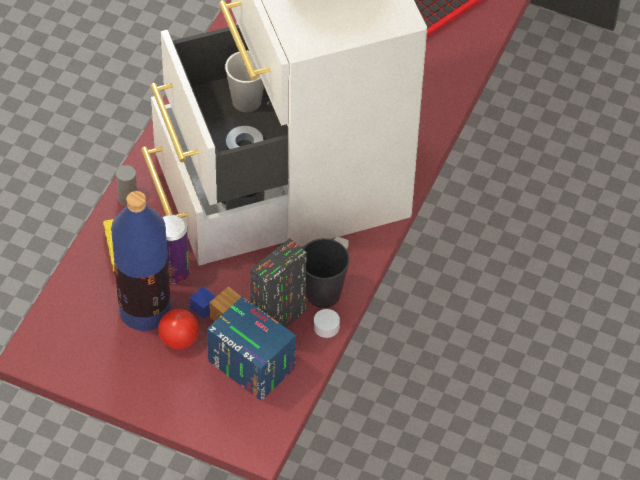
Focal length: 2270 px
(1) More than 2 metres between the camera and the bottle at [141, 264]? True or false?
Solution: True.
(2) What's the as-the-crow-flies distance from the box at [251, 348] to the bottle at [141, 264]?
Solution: 0.22 metres.
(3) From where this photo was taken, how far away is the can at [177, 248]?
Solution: 3.79 metres.
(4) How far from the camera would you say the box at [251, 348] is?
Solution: 3.68 metres.
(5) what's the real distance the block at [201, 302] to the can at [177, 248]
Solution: 0.10 metres.
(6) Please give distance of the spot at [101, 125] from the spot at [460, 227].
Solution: 0.86 metres.
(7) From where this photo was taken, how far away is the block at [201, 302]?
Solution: 3.82 metres.
